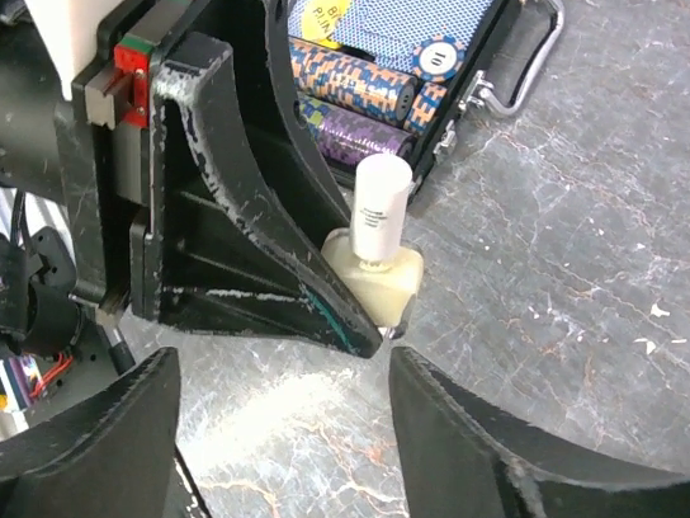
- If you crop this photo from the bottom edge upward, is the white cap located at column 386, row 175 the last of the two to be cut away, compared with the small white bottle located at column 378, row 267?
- Yes
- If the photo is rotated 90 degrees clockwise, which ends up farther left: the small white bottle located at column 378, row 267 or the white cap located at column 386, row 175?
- The small white bottle
